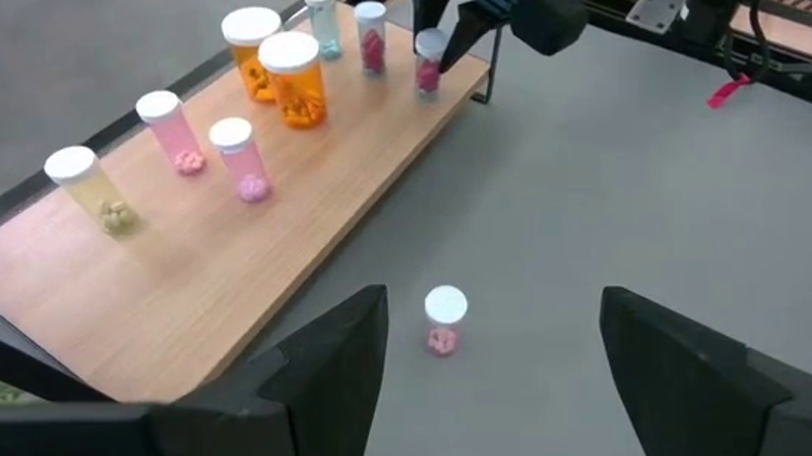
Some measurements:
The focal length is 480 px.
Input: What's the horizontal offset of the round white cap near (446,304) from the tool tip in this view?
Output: left by 15 millimetres
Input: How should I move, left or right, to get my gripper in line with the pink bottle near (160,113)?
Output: left
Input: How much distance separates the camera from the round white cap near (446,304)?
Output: 298 millimetres
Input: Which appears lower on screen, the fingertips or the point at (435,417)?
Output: the point at (435,417)
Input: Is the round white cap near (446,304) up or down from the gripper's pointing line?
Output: down
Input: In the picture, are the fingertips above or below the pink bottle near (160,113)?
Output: below
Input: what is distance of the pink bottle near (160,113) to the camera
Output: 318 millimetres
